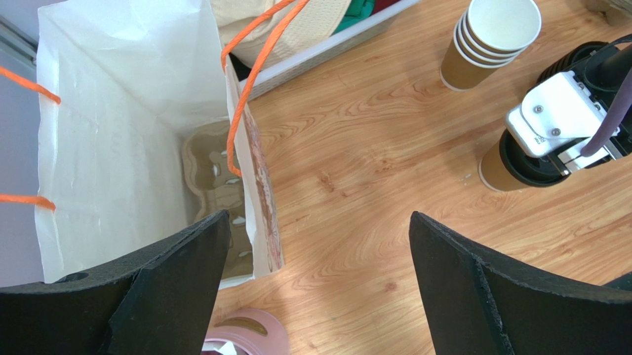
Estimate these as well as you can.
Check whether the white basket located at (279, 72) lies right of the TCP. No
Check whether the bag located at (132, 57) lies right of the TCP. No
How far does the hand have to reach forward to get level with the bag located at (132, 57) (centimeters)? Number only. 17.7
